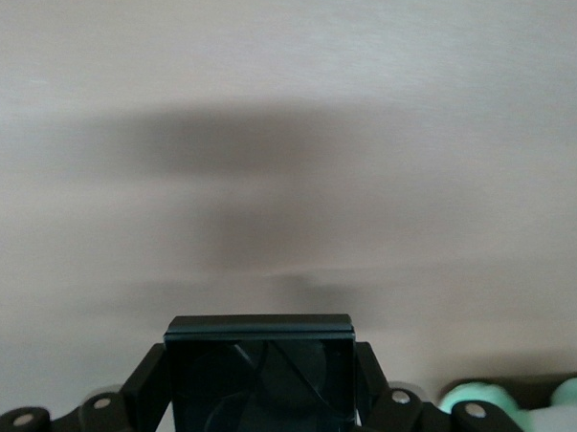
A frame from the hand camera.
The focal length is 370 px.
Need the farther of the phone @ (258,373) and the spot at pixel (265,31) from the camera.
Answer:
spot at pixel (265,31)
Range to the spot at pixel (505,329), in inches?
Answer:
7.8
Determine whether the spot at pixel (332,261) is positioned at a distance of less than 5 inches from the camera. True or false?
Answer:
False
What's the length of the vector from the spot at pixel (265,31) to the phone @ (258,373), in inches?
Answer:
5.6
